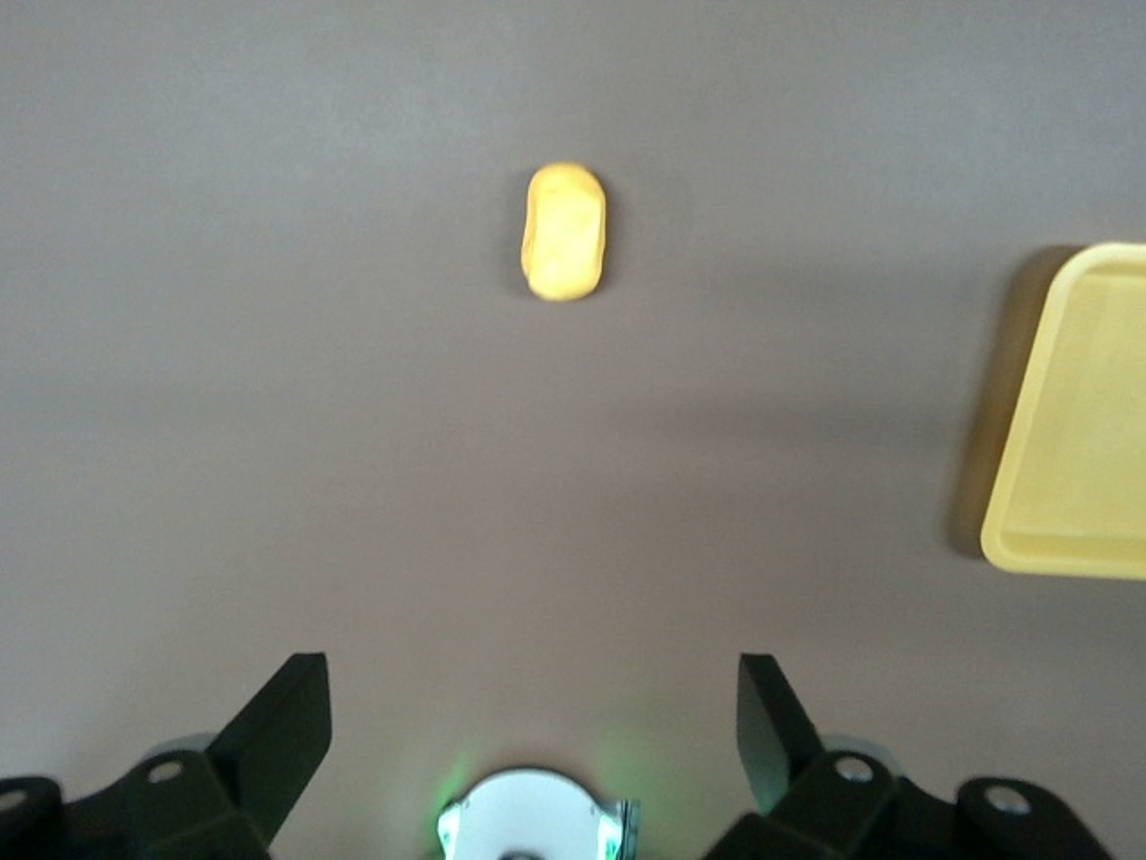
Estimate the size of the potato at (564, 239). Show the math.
Actual size ~ 9.2 cm
Edge pixels: (557, 302), (573, 163)
Apparent size = sqrt((573 - 557)**2 + (302 - 163)**2) = 140 px
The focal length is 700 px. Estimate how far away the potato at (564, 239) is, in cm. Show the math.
Distance from the camera = focal length * actual size / apparent size = 700 * 9.2 / 140 = 46.0 cm
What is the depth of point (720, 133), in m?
0.484
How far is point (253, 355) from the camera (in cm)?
55.3
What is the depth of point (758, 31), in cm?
46.2
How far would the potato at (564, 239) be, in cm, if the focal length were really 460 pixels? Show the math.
Distance from the camera = focal length * actual size / apparent size = 460 * 9.2 / 140 = 30.2 cm
